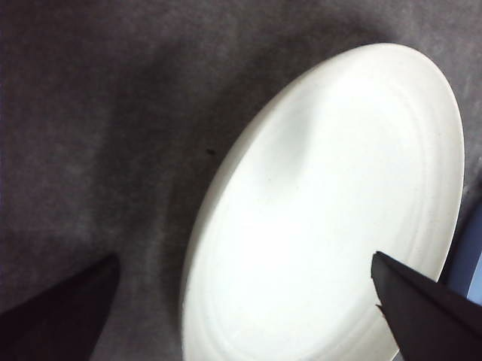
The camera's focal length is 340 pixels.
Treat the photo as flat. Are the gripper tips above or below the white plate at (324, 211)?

Below

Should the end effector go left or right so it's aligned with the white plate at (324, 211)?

Right

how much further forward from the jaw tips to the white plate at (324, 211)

~0.062 m

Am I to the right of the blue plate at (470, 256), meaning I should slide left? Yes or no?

No

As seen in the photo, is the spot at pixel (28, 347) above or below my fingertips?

Below

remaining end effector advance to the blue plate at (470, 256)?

~0.146 m

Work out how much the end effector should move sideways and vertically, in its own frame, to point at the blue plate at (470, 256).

0.189 m to the right and 0.091 m down

